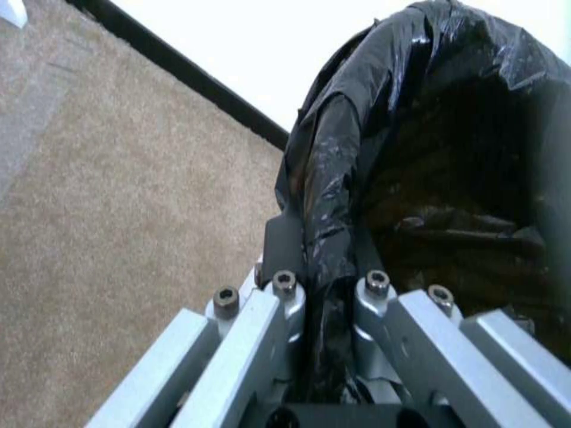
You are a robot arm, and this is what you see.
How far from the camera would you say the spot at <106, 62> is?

That's 23.4 in.

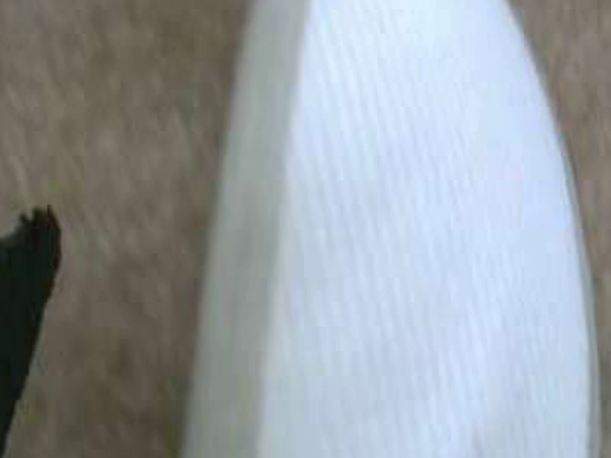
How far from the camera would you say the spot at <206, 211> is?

That's 7.3 in.

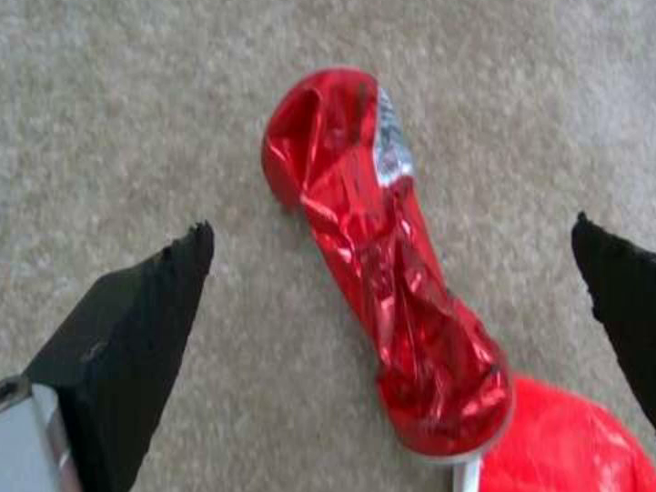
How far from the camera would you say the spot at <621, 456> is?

That's 8.0 in.

